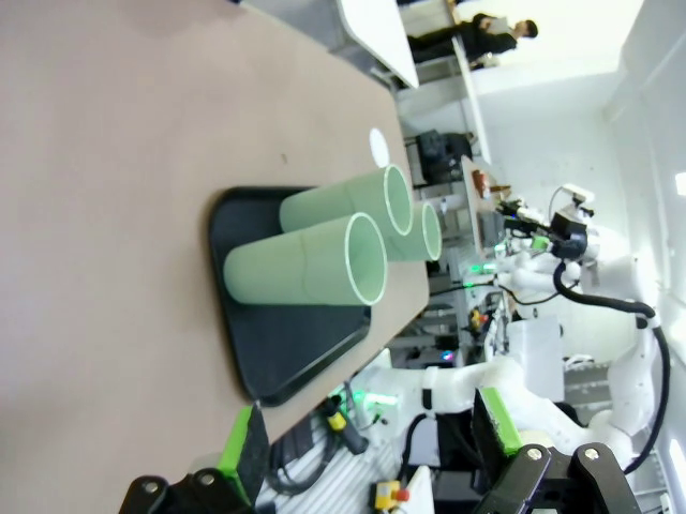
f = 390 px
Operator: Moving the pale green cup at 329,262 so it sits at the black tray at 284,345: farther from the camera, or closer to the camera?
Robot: Farther.
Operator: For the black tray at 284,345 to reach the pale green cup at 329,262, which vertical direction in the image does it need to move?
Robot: Up.
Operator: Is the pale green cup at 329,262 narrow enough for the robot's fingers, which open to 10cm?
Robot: Yes.
